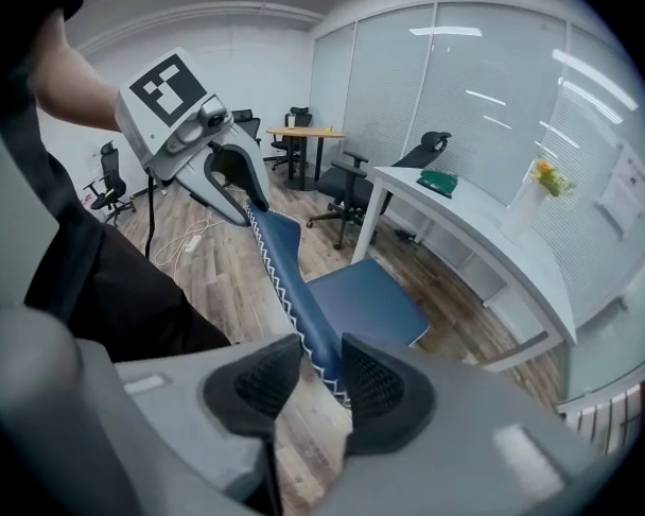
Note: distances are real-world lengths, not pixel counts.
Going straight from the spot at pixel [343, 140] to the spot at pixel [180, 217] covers 2.37 m.
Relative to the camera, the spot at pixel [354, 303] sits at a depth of 0.57 m.
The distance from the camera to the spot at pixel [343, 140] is 2.00 m.
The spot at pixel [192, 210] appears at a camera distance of 1.56 m.
